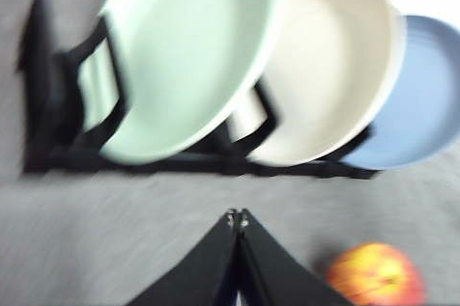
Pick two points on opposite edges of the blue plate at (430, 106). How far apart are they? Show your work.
True size ≈ 17.3 cm
Edges: (395, 167), (455, 31)
Apparent size = √((455 − 395)² + (167 − 31)²) = 149 px
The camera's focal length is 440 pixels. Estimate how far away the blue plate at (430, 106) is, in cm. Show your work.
Depth = focal length × true size / apparent size = 440 × 17.3 / 149 = 51.1 cm
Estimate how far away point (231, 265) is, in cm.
10.8
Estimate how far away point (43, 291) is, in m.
0.275
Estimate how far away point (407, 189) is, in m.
0.573
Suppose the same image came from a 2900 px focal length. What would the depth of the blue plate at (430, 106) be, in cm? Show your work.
Depth = focal length × true size / apparent size = 2900 × 17.3 / 149 = 336.7 cm
